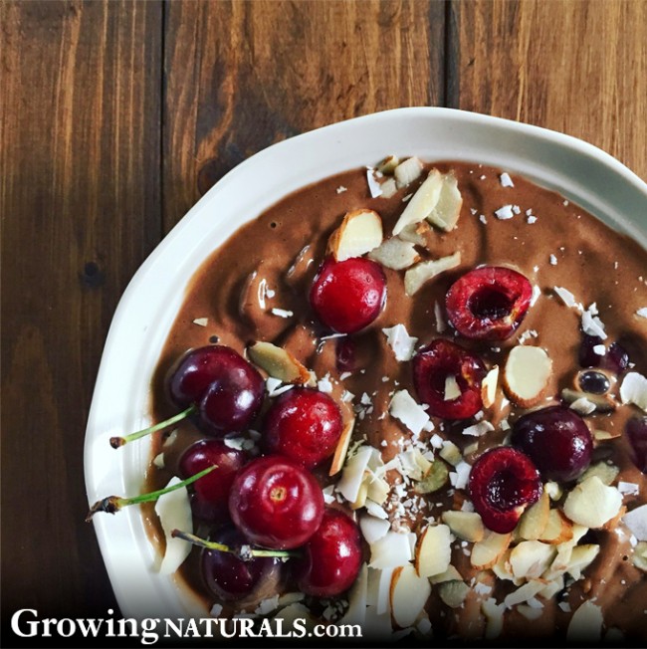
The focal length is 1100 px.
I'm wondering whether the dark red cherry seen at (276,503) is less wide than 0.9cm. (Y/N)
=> N
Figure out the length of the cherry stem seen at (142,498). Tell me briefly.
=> Along its longest axis, the cherry stem seen at (142,498) measures 3.4cm.
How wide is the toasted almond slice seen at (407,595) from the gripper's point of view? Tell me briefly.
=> In reality, the toasted almond slice seen at (407,595) is 1.0cm wide.
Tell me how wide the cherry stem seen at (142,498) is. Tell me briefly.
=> The width across the cherry stem seen at (142,498) works out to 0.2cm.
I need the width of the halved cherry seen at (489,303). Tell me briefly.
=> Side to side, the width of the halved cherry seen at (489,303) is about 1.9cm.
